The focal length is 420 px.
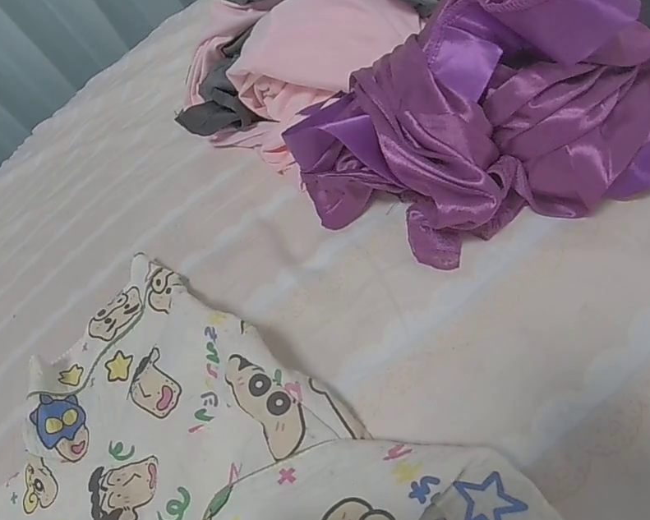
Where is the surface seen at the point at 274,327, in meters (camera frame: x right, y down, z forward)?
(-0.029, 0.038, 0.239)

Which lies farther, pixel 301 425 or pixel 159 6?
pixel 159 6

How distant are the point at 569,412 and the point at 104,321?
1.002 ft

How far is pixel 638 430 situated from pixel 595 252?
0.09 meters

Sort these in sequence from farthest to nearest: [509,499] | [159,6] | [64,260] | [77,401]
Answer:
[159,6] > [64,260] > [77,401] > [509,499]

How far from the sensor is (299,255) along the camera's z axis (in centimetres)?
27.0

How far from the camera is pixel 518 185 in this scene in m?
0.22

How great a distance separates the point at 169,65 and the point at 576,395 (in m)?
0.73

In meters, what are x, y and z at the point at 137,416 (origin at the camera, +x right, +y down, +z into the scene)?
(-0.110, 0.089, 0.220)

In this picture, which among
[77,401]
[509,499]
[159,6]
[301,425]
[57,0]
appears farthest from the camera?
[159,6]

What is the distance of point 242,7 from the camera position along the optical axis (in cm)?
36.6

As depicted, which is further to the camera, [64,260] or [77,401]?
[64,260]

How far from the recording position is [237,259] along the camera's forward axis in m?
0.29

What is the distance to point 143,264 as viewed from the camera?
307 mm

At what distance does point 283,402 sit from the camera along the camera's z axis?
0.17 m

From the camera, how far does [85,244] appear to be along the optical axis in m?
0.40

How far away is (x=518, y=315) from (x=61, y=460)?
11.01 inches

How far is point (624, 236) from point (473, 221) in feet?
0.26

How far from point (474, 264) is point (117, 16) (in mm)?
1389

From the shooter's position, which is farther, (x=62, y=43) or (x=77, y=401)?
(x=62, y=43)

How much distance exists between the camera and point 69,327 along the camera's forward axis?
323 mm

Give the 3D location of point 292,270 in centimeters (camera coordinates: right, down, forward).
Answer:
(-2.0, 0.6, 26.4)

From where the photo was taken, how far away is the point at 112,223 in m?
0.40
